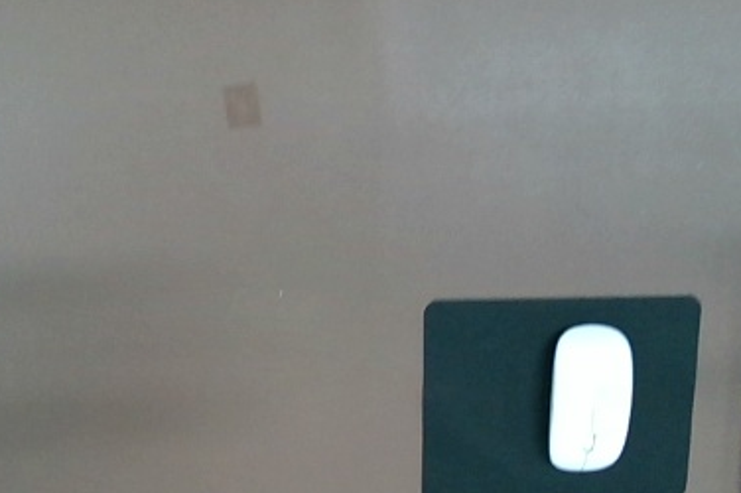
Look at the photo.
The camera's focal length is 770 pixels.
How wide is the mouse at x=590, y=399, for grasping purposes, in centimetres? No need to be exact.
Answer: 6 cm
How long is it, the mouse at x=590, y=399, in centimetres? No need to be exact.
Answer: 11 cm
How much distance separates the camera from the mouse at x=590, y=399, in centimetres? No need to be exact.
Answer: 56 cm
